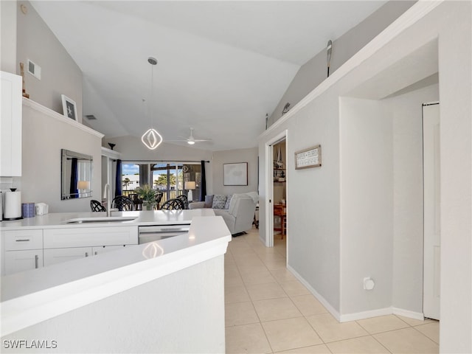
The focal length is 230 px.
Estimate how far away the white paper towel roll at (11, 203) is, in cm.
226.2
